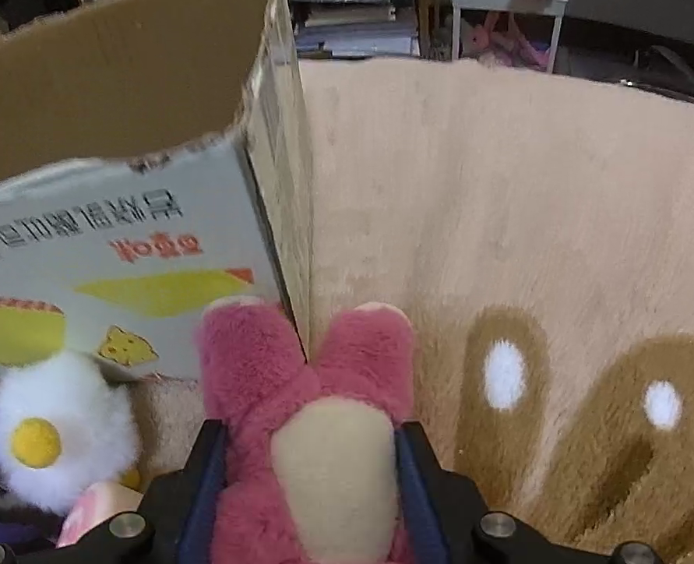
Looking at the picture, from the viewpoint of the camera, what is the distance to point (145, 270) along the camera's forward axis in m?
0.126

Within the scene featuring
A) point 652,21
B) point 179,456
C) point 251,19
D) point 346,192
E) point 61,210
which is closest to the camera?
point 61,210

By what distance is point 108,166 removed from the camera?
96 millimetres

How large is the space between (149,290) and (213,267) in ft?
0.076

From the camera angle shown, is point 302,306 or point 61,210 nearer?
point 61,210

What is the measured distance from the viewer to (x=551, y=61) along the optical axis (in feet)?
2.450

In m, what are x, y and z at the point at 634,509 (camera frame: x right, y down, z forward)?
(0.116, 0.087, 0.150)

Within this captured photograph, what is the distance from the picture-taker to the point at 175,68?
0.700 feet

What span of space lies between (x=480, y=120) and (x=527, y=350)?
0.154 metres

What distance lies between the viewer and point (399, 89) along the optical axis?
302mm

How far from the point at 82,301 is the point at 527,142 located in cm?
24.6

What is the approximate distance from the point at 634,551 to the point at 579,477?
11.2cm

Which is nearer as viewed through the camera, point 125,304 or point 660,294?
point 125,304

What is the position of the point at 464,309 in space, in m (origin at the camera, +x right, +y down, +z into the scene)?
(0.051, 0.011, 0.203)

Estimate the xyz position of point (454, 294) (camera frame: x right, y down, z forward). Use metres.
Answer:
(0.047, 0.005, 0.207)

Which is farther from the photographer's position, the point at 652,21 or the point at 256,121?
the point at 652,21

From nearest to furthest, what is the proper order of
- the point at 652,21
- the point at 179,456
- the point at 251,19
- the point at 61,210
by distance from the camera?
the point at 61,210 → the point at 179,456 → the point at 251,19 → the point at 652,21

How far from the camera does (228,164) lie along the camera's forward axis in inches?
3.92

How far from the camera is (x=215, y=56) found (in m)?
0.211

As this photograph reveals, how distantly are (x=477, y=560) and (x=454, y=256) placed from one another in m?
0.163

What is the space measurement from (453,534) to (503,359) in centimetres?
12.7

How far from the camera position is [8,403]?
133 millimetres

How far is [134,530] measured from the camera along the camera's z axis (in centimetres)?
6.6
